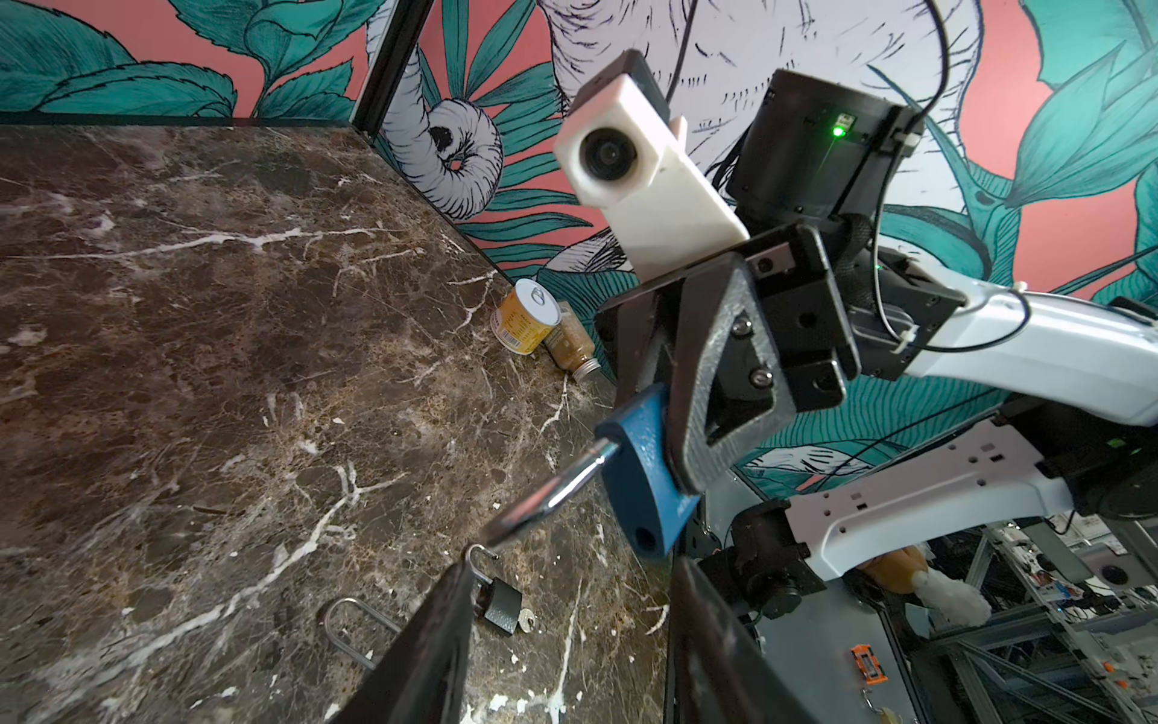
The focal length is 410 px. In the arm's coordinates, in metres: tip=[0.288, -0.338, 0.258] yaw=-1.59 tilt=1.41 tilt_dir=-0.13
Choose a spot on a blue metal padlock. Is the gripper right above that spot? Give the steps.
Blue metal padlock: at (640, 477)
Going straight down, the gripper lands: below the picture
Error right in the picture ≈ 0.014 m
Error up in the picture ≈ 0.023 m
Picture right, in the arm's axes = (cos(yaw), sin(yaw)) = (cos(-1.59), sin(-1.59)) = (-0.019, -1.000)
Picture up, in the arm's axes = (-sin(yaw), cos(yaw)) = (1.000, -0.019)
Move = error right × picture right + error up × picture up = 0.014 × (-0.019, -1.000) + 0.023 × (1.000, -0.019) = (0.023, -0.014) m
Goal = tip + move = (0.288, -0.338) + (0.023, -0.014) = (0.311, -0.352) m
Length of the move = √(0.023² + (-0.014)²) = 0.027 m
Lined up (within 0.02 m)? 0.027 ≥ 0.02, so no
